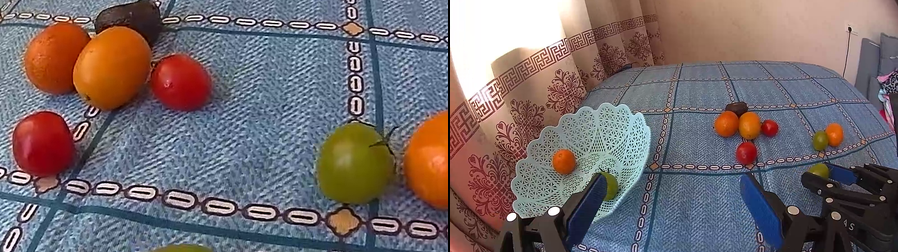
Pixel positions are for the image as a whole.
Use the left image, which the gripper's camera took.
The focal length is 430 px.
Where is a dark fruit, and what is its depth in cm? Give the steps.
Pixel: (130, 17)
Endpoints: (101, 11), (164, 24)
Size in the image = √((164 − 101)² + (24 − 11)²) = 64 px
True size ≈ 3.6 cm
Distance = focal length × true size / size in the image = 430 × 3.6 / 64 = 24.2 cm
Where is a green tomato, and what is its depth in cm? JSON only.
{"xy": [353, 164], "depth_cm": 13.9}
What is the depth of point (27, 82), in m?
0.234
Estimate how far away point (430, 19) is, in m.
0.221
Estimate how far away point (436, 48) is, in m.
0.203
